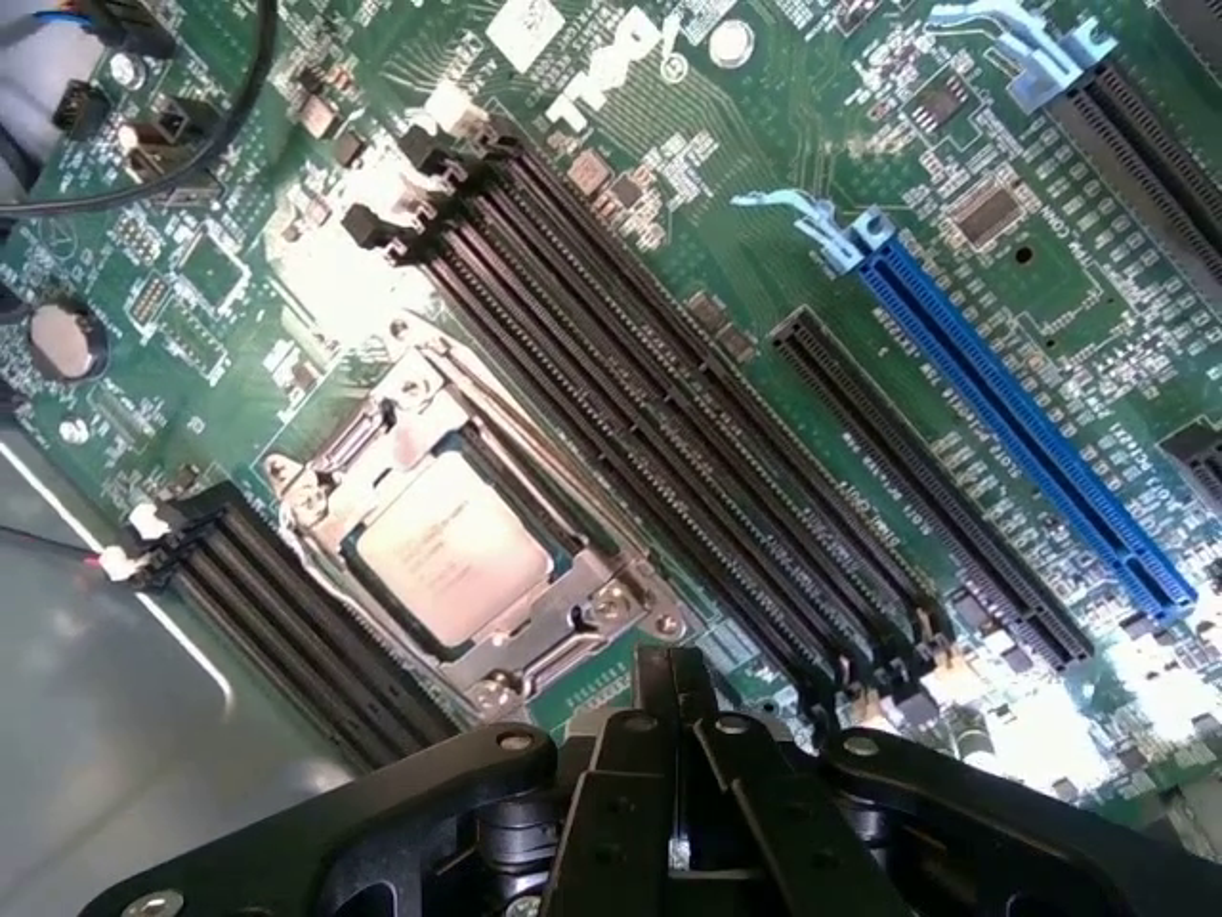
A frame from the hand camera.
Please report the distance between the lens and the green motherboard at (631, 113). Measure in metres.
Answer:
approx. 0.150 metres
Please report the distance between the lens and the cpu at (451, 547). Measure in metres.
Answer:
approx. 0.185 metres
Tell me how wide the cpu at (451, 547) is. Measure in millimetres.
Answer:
approx. 39 millimetres
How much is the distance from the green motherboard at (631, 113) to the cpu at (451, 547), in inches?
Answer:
approx. 4.2 inches
